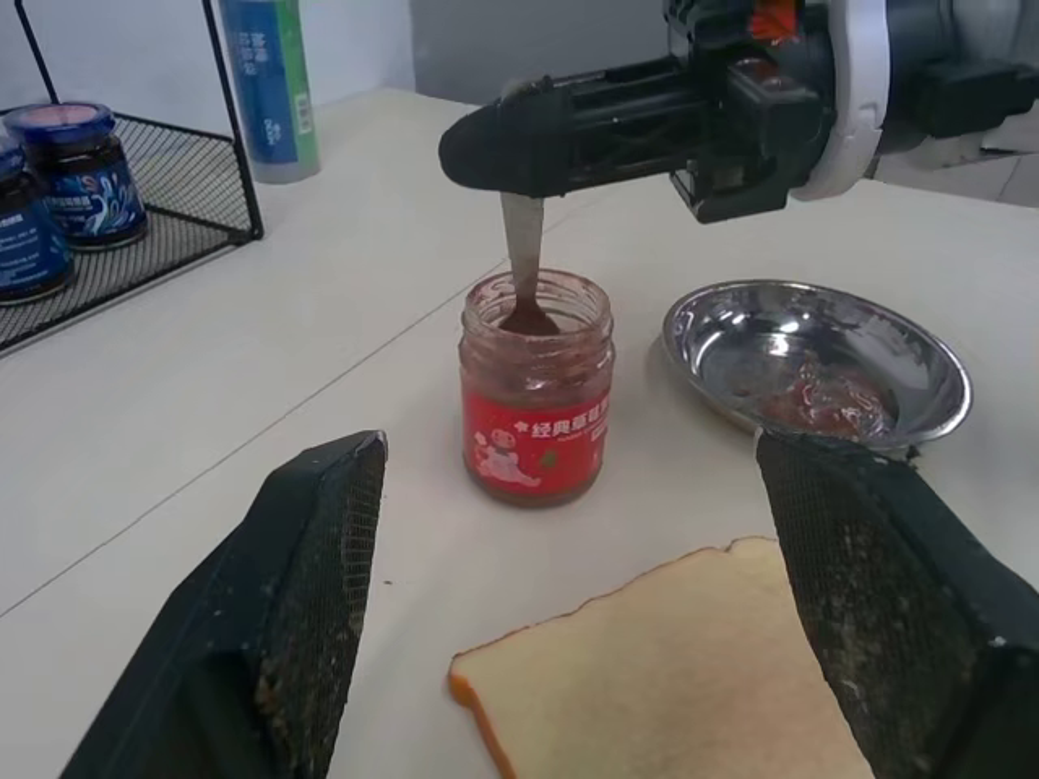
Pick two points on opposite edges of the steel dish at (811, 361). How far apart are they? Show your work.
Actual size ≈ 13.7 cm
Edges: (662, 329), (971, 397)
Size in pixels = √((971 - 662)² + (397 - 329)²) = 316 px
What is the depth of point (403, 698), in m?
0.191
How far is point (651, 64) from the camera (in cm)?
17.7
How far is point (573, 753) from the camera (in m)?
0.170
